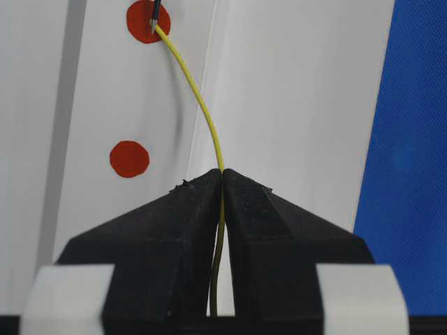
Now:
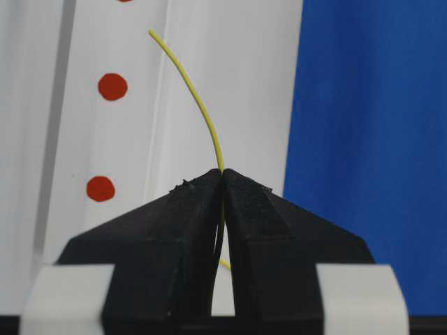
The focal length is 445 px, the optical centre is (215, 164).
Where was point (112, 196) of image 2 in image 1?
hidden
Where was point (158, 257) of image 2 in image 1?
on the gripper
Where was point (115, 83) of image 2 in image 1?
[133, 154]
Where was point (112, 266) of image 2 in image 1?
on the gripper
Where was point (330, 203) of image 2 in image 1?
hidden
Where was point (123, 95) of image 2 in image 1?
[143, 171]
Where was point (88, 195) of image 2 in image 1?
hidden
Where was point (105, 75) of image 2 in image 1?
[120, 142]
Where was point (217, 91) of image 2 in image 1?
[266, 157]
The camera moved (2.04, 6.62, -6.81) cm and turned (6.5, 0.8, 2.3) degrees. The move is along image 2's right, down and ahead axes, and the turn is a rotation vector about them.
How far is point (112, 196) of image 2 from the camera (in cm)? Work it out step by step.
Match in image 1: hidden, so can't triangulate
Depth ≈ 26.0 cm
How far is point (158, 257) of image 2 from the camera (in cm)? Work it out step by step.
Match in image 1: it moves with the camera, so can't triangulate
Depth ≈ 7.1 cm
